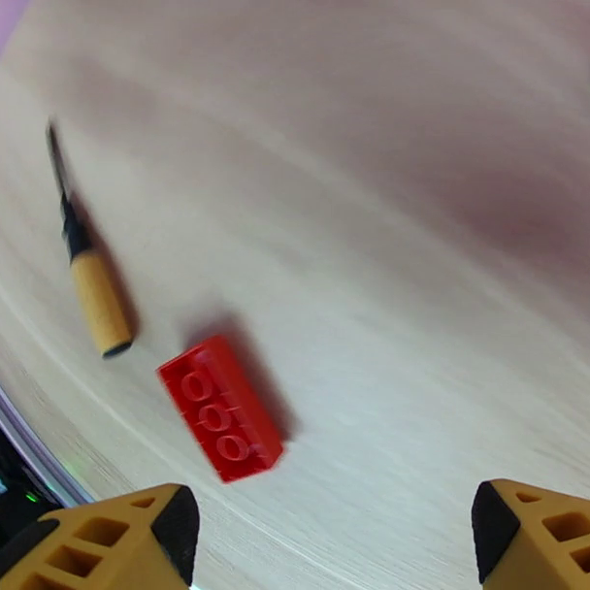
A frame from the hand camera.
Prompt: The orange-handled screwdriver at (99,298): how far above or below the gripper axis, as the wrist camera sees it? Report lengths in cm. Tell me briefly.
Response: Moving 0.3 cm up aligns it.

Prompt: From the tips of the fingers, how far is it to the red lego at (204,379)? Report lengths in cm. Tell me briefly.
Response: About 9.9 cm straight-line.

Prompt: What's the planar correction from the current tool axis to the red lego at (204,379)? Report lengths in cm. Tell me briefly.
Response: Move 5.6 cm to the left and 2.2 cm down.

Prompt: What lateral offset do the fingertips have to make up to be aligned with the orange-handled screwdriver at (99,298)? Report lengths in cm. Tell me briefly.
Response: I'd say 11.9 cm to the left.

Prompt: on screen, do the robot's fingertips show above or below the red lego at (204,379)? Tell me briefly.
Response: In the photo, the robot's fingertips are below the red lego at (204,379).

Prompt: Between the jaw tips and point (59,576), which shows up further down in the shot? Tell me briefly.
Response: Point (59,576) is further down in the shot.

